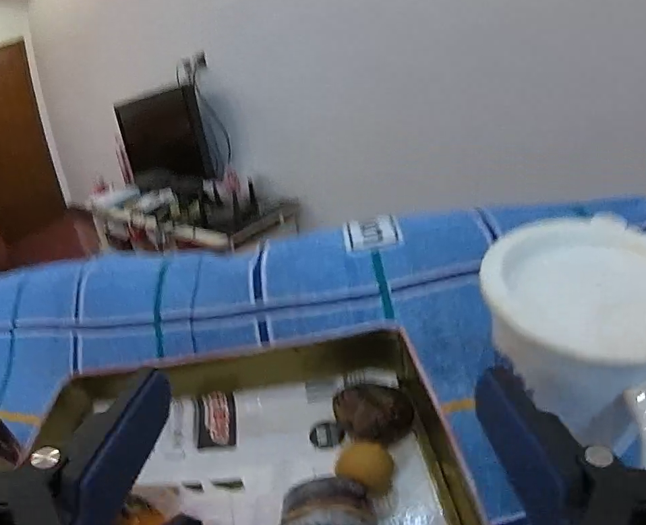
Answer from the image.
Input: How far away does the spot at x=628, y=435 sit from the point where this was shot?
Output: 117 mm.
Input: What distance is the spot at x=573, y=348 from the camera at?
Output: 108 mm.
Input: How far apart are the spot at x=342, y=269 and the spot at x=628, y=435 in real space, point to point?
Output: 191 mm.
